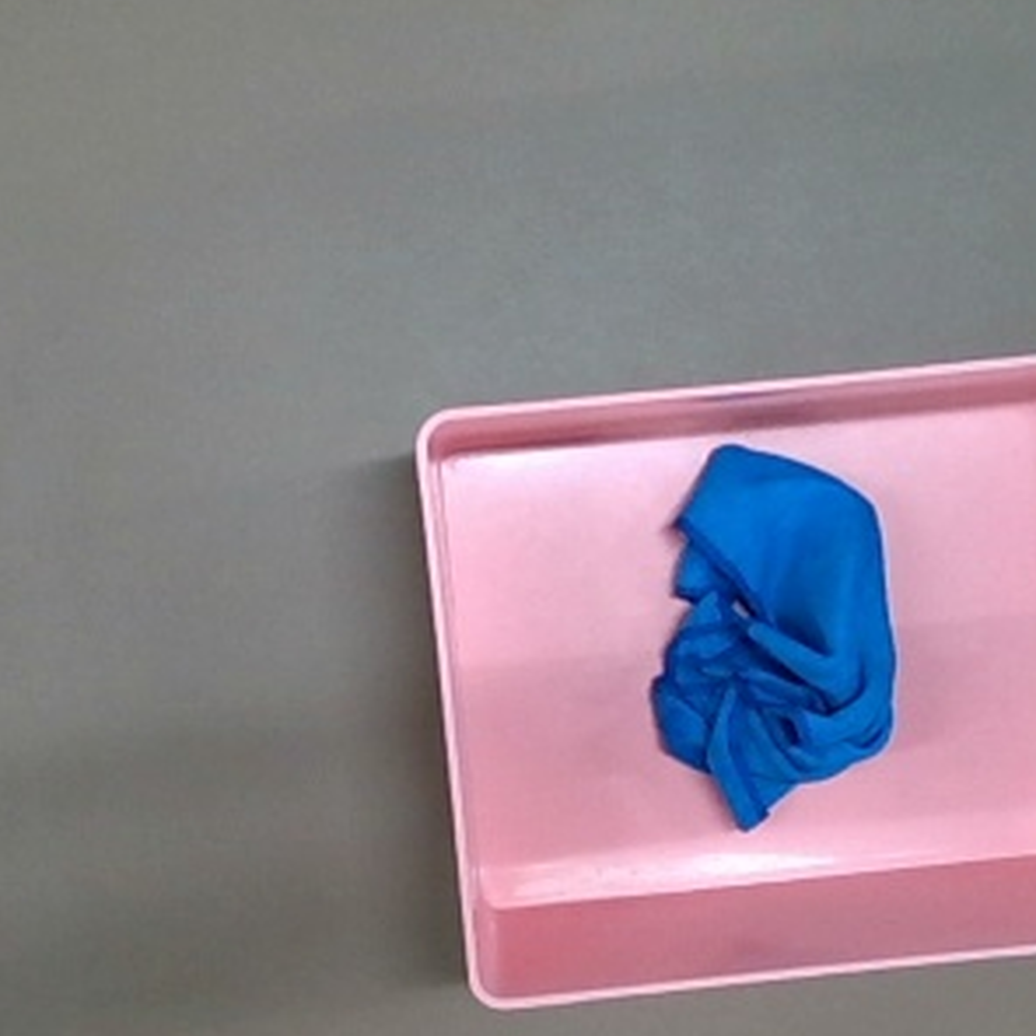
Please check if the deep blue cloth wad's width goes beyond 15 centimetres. no
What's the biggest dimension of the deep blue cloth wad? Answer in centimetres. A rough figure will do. 16 centimetres
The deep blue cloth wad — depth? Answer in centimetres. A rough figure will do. 59 centimetres
